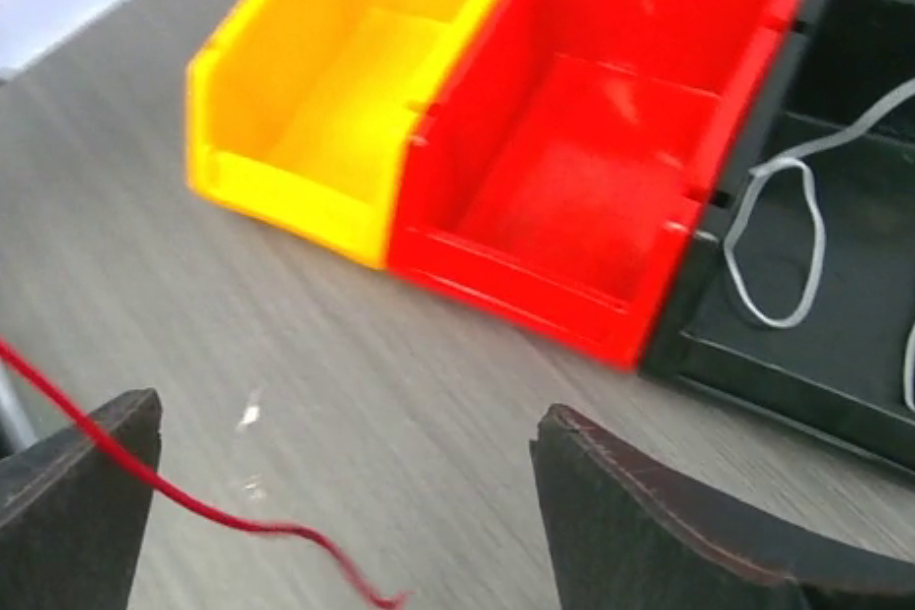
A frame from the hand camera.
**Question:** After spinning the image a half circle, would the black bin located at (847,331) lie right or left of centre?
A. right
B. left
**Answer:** B

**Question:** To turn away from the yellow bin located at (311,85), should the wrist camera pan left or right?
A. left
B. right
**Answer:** B

